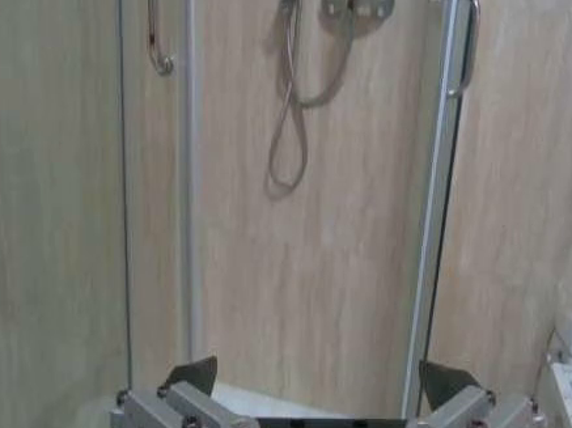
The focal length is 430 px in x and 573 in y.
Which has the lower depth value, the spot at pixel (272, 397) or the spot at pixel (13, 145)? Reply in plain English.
The spot at pixel (13, 145) is nearer the lens.
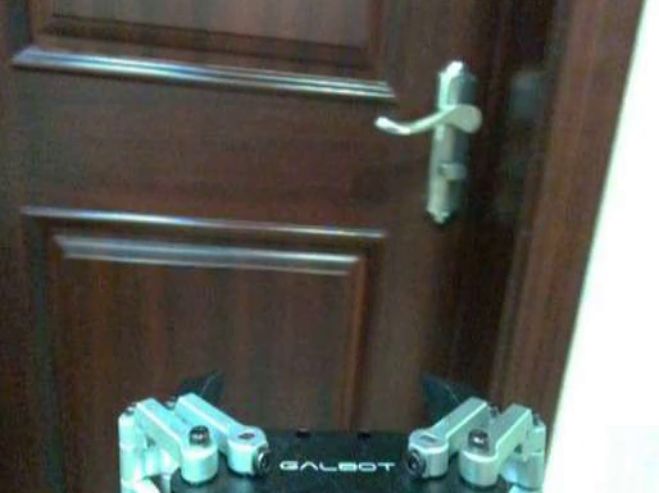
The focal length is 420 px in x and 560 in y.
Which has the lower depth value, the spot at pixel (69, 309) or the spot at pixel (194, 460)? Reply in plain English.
The spot at pixel (194, 460) is nearer the lens.
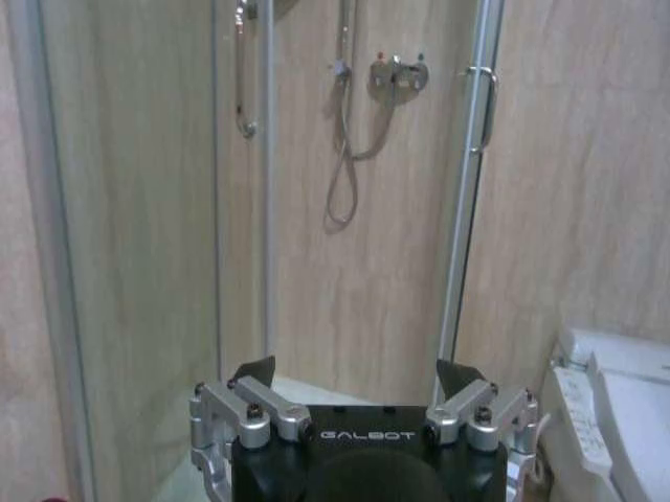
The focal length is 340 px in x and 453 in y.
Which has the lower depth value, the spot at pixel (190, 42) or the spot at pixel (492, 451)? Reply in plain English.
The spot at pixel (492, 451) is nearer the lens.
